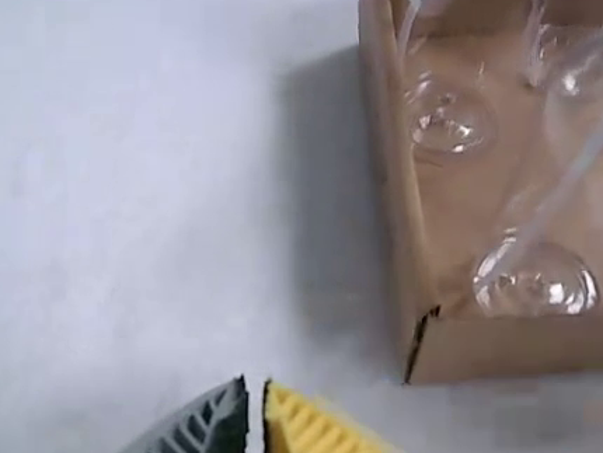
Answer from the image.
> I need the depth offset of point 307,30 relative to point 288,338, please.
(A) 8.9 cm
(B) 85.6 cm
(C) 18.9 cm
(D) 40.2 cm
A
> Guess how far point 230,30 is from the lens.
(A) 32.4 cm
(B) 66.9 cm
A
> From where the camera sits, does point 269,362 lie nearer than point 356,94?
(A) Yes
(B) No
A
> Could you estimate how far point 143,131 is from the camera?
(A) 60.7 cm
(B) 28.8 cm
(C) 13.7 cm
B
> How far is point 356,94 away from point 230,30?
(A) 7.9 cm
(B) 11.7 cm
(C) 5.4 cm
A
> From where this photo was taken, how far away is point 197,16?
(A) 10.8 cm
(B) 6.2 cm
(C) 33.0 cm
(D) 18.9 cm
C
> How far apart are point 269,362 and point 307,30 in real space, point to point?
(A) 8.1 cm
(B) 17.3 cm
B
